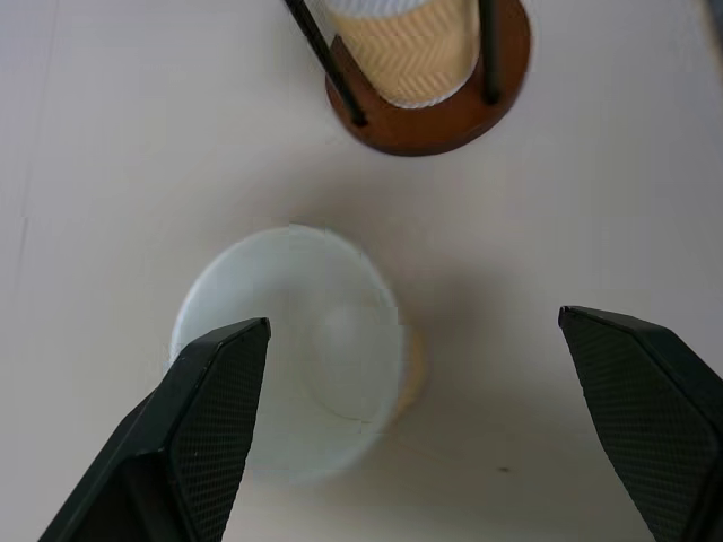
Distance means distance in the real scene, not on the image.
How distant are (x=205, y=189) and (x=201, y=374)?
204 mm

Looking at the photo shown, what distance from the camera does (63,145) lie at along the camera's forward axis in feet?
0.978

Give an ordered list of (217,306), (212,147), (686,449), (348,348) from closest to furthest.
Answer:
(686,449), (217,306), (348,348), (212,147)

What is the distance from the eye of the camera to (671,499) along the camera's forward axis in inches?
2.66

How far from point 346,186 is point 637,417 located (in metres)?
0.176

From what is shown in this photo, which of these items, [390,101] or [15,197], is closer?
[390,101]

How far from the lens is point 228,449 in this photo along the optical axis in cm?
7.7

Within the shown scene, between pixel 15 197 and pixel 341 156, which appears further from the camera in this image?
pixel 15 197

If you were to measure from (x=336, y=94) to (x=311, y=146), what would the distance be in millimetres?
30

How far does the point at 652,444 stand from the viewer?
7.1 centimetres

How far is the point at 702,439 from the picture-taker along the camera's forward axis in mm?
60

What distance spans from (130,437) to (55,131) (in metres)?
0.323

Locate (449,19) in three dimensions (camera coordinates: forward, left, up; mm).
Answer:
(164, -32, 94)

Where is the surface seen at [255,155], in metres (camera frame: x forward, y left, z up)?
(0.245, 0.058, 0.065)

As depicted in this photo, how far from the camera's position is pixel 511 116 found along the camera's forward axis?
0.682 feet

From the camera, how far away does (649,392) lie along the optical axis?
0.235 feet

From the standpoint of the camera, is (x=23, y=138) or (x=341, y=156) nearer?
(x=341, y=156)

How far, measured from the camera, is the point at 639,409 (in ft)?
0.245

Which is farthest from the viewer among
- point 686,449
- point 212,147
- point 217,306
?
point 212,147

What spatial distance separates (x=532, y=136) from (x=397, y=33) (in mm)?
82

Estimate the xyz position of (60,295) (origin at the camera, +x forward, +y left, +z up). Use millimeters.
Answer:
(278, 190, -14)

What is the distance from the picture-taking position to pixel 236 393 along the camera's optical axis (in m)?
0.082

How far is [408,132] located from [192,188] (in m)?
0.128
